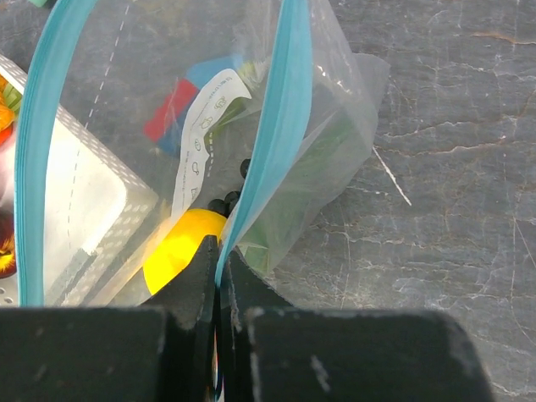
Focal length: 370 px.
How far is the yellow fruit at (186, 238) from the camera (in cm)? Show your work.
Physical size: about 6.8 cm
Endpoints: (144, 276), (215, 213)
Apparent size = sqrt((215 - 144)^2 + (276 - 213)^2) = 95 px
Distance from the camera = focal length * physical size / apparent size = 370 * 6.8 / 95 = 26.5 cm
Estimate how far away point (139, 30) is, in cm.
39.2
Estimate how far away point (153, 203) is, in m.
0.355
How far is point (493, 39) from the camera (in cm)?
29.6
